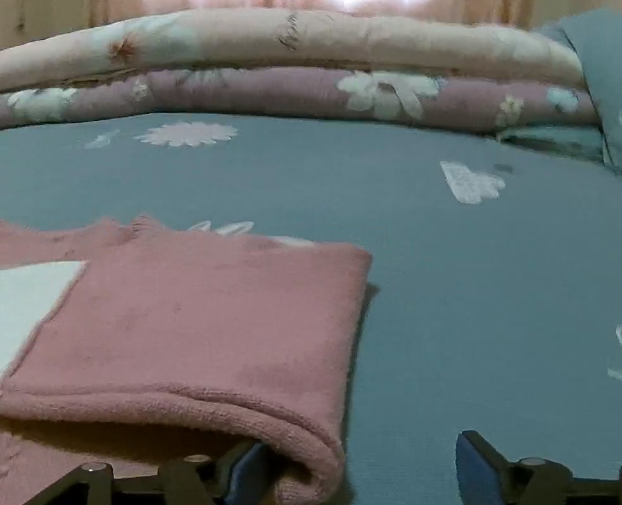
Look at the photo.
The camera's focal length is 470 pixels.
Operator: Estimate the distance that separates the spot at pixel (380, 100) and the spot at pixel (176, 401). Use centimeters. Reply in plain English.
Robot: Somewhere around 70.5 centimeters.
Operator: What's the distance to the spot at pixel (605, 221) from the camera position, in centimeters? Reply in plain English.
Robot: Around 42.4 centimeters.
Operator: In this picture, how far from the camera is the spot at pixel (196, 481), in centimeters? Reply in plain English.
Robot: 8.5 centimeters.
Operator: Compare the depth of the spot at pixel (593, 432) and the spot at pixel (176, 401); which is closer to the camera? Reply in plain English.
Robot: Should be the spot at pixel (176, 401).
